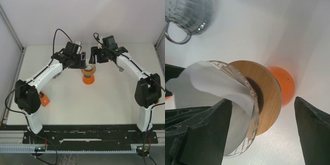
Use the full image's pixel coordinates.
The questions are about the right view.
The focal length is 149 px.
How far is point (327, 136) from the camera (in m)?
0.073
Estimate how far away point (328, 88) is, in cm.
28.2
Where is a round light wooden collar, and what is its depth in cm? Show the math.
Position in the image: (270, 90)
Endpoints: (249, 61), (273, 124)
Apparent size = sqrt((273 - 249)^2 + (124 - 61)^2) = 67 px
Physical size: about 8.3 cm
Distance from the camera = focal length * physical size / apparent size = 149 * 8.3 / 67 = 18.5 cm
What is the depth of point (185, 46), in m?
0.407
